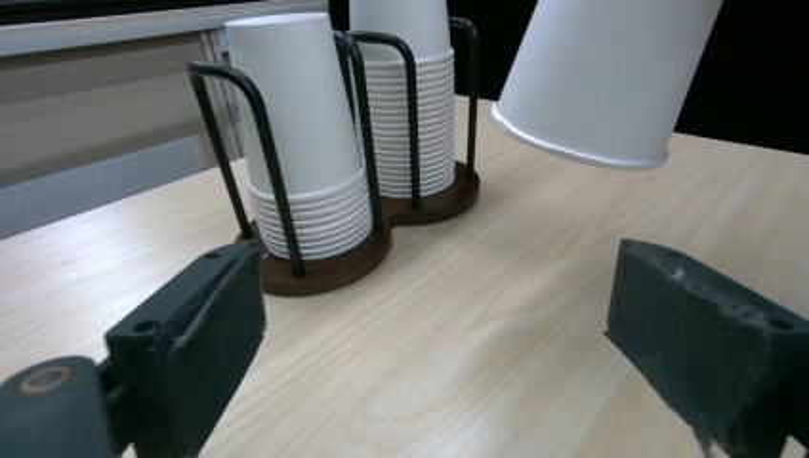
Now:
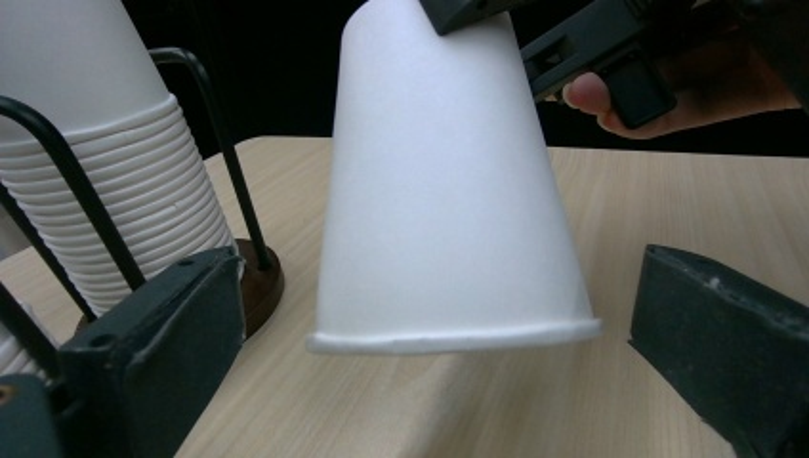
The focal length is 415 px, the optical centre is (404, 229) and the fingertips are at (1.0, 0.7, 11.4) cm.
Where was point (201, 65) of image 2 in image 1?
[475, 30]
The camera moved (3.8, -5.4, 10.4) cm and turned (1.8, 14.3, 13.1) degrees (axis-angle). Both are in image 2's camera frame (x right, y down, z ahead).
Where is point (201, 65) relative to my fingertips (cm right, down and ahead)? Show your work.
Same point in image 1: (475, 30)
Lens distortion: small
Without the rotation = (475, 30) rotated by (-1.8, -14.3, -13.1) degrees = (326, 46)
Shift in x = 326 - 201 = 125 px
Pixels from centre = 326 - 404 = -78 px
Depth = (focal length × move right - pixels from centre × move ahead) / shift = (415 × 3.8 - (-78) × 10.4) / 125 = (1577 - (-811.2)) / 125 = 2388.2 / 125 = 19.1 cm
Right of the camera = (x - centre x) × depth / focal length = (201 - 404) × 19.1 / 415 = -9.3 cm
Down from the camera = (y - centre y) × depth / focal length = (65 - 229) × 19.1 / 415 = -7.5 cm
Offset = (right, down, depth) - fingertips = (-9.3, -7.5, 19.1) - (1.0, 0.7, 11.4) = (-10.3, -8.2, 7.7) cm
Between the fingers? no
